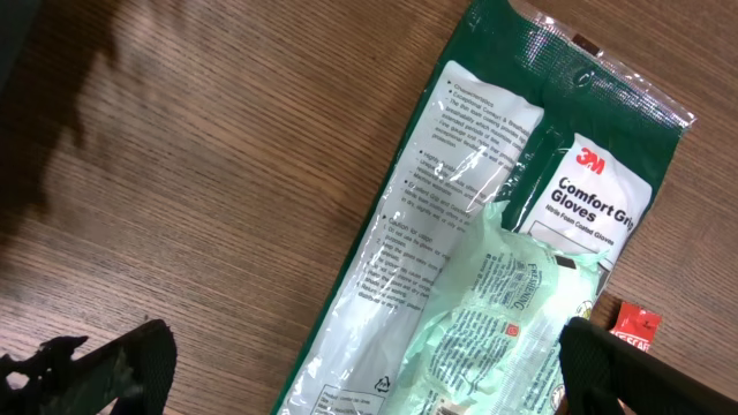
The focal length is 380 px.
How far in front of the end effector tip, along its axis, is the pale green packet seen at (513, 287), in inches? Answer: 2.0 inches
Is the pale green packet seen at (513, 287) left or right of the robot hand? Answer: Right
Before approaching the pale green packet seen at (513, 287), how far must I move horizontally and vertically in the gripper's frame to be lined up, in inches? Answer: 2.3 inches to the right, 0.9 inches down
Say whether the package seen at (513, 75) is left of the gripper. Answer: No
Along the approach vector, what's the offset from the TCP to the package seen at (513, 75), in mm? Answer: 119 millimetres
